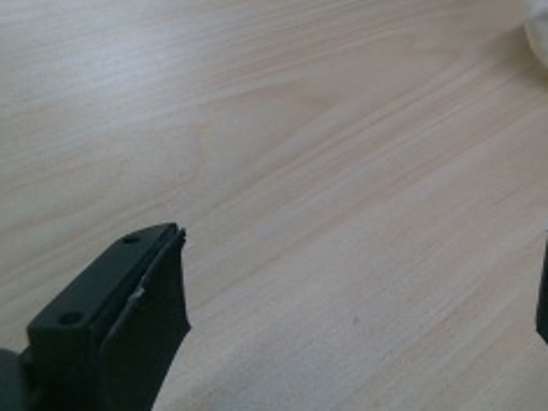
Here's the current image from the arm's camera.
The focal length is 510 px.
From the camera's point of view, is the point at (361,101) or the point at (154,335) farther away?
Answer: the point at (361,101)
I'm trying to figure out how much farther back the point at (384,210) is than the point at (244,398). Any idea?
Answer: 0.043 m
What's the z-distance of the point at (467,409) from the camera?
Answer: 0.133 m
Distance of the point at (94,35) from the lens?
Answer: 0.223 m
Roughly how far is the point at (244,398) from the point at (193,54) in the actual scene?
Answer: 0.147 m
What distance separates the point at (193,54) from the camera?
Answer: 0.220 m
